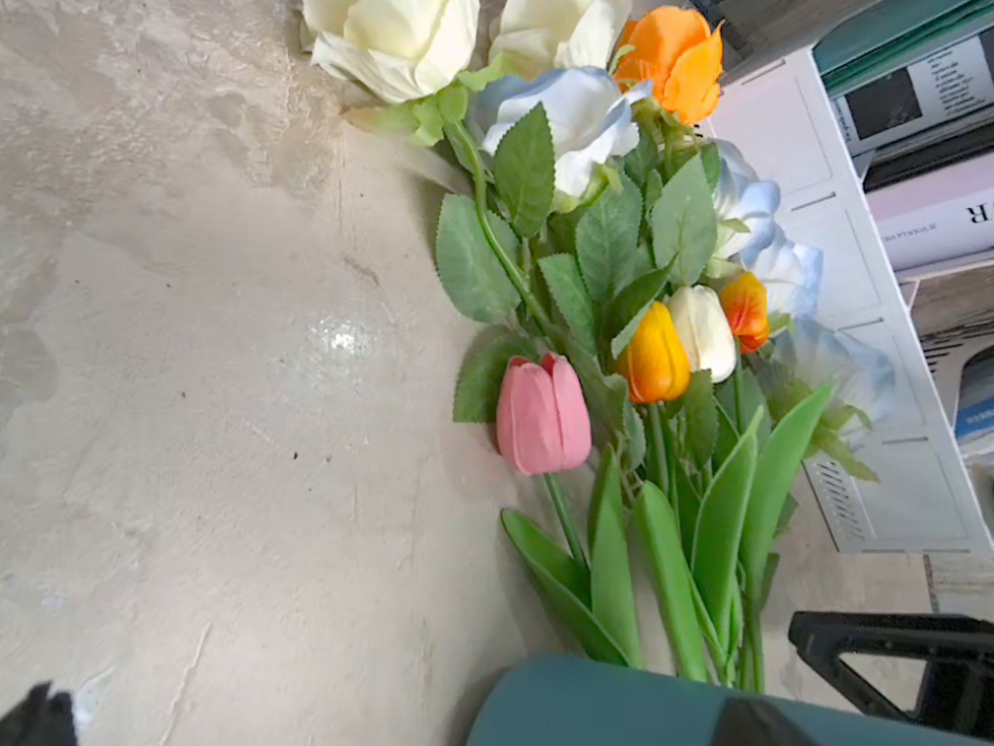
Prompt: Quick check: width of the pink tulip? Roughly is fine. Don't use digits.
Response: thirty-four millimetres

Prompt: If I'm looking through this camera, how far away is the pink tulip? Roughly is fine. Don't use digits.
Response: two hundred sixty-two millimetres

